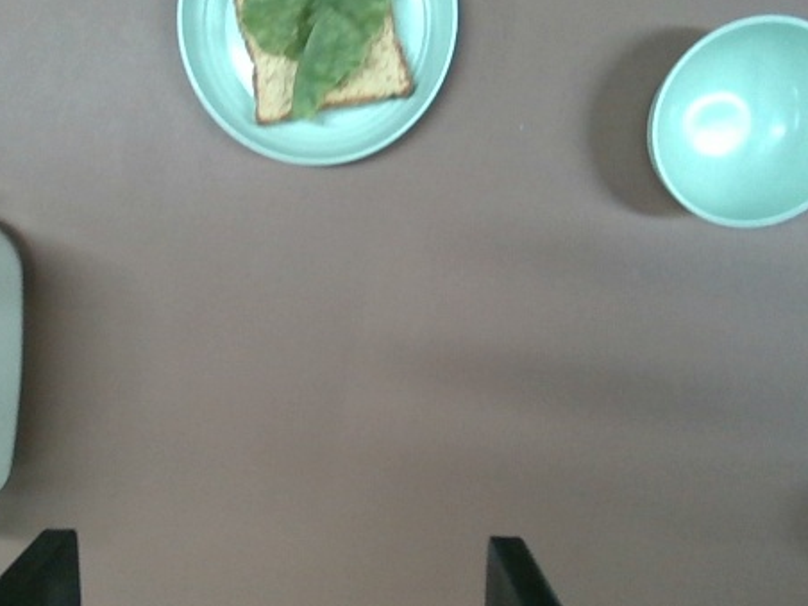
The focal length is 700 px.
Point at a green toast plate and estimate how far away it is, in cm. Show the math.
Location: (340, 134)
Opposite edges: (177, 20), (456, 20)
Apparent span = 456 - 177 = 279 px
True span ≈ 19.8 cm
Distance from the camera = focal length · true span / apparent span = 700 · 19.8 / 279 = 49.7 cm
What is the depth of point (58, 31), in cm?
52.4
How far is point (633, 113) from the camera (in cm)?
51.0
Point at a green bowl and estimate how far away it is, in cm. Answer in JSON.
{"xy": [757, 120], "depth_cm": 49.2}
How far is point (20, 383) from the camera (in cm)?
58.8
